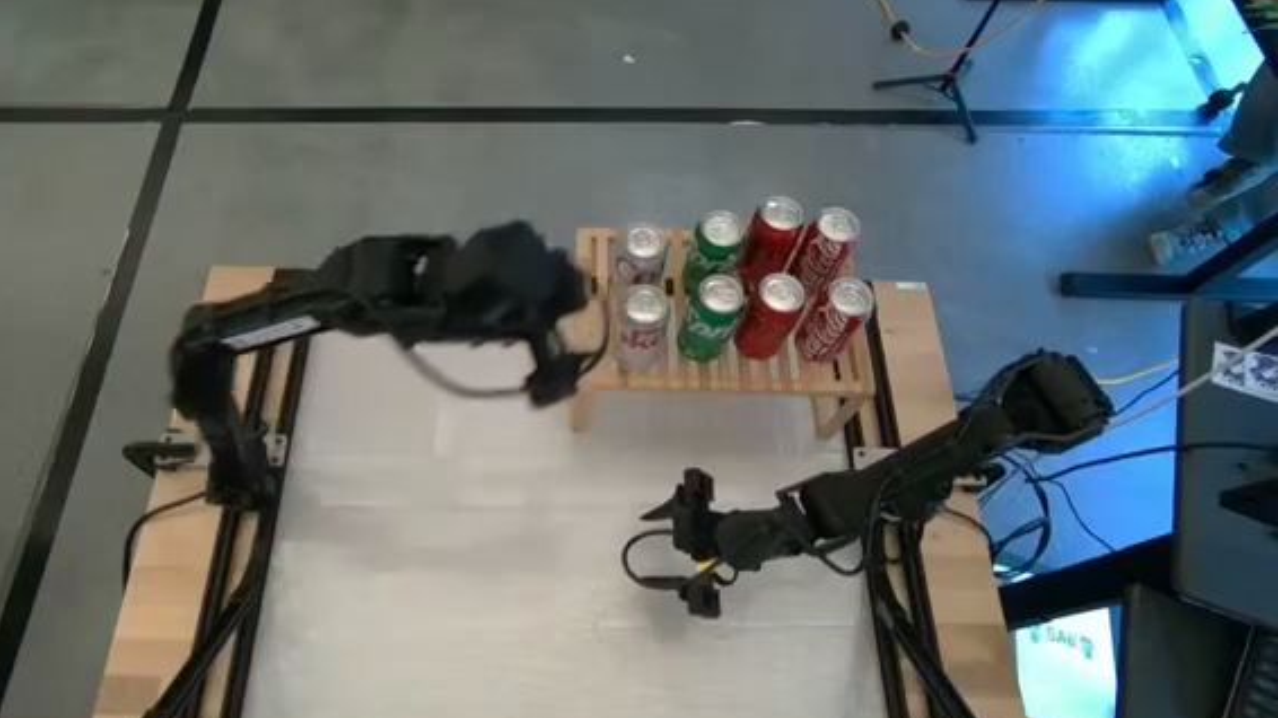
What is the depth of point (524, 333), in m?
0.67
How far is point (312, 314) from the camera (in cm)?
58.9
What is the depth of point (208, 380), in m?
0.66
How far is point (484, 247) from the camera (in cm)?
54.3
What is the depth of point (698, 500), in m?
0.92
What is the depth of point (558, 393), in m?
0.66
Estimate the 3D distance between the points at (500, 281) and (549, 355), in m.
0.15
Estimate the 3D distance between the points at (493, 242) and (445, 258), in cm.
5.5
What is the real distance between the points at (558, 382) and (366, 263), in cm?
20.2
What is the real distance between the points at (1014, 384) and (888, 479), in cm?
15.5
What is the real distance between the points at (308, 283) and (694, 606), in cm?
55.9
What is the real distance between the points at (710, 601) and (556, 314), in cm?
41.9
